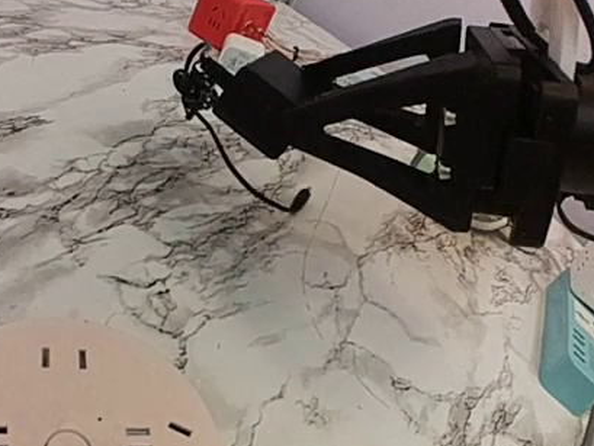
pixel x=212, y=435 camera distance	149 millimeters
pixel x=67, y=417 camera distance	130 millimeters
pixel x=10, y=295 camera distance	182 millimeters
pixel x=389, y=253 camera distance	340 millimeters
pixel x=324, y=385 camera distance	224 millimeters
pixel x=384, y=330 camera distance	275 millimeters
